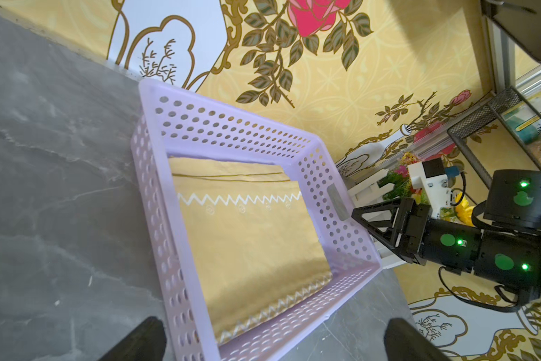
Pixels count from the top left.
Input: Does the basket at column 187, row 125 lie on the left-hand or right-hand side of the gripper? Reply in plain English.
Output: The side of the gripper that the basket is on is the left.
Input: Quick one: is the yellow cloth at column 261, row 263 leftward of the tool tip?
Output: Yes
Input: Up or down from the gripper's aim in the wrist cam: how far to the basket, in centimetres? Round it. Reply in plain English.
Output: In the wrist camera image, the vertical offset of the basket from the gripper's pointing line is 3 centimeters up.
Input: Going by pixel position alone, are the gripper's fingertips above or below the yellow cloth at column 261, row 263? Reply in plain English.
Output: The gripper's fingertips appear below the yellow cloth at column 261, row 263 in the picture.
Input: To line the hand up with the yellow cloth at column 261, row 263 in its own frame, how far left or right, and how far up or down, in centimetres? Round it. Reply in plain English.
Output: To center the yellow cloth at column 261, row 263 on the tool axis, the gripper moves 1 centimeter left and 12 centimeters down.
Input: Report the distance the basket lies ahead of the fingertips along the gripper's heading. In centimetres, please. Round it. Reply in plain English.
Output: In the pointing direction, the distance still to close between the jaws and the basket is 23 centimeters.
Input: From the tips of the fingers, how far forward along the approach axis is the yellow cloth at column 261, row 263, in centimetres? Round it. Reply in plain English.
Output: The forward distance from the fingertips along the tool axis to the yellow cloth at column 261, row 263 is 17 centimeters.
